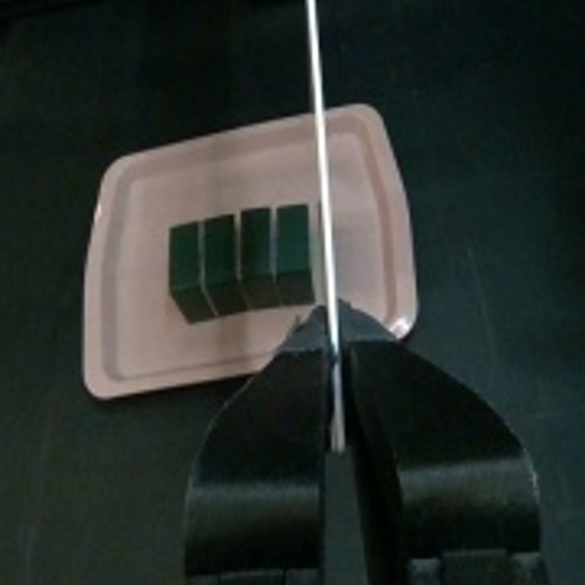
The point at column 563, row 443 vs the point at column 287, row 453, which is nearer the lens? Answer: The closer one is the point at column 287, row 453.
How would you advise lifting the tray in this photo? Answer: Support it on opposite sides and keep it level so that nothing slides off.
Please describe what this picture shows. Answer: A black gripper holds a thin, shiny metallic object above a pale pink tray that carries a row of four dark green block-like pieces on a dark surface.
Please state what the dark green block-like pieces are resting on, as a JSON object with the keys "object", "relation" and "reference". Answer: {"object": "dark green block-like pieces", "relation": "on", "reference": "pink tray"}
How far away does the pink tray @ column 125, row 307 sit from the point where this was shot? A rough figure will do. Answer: Around 14 inches.
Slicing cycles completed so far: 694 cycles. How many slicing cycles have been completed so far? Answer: 694 cycles
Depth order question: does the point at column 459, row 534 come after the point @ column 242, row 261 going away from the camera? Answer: No.
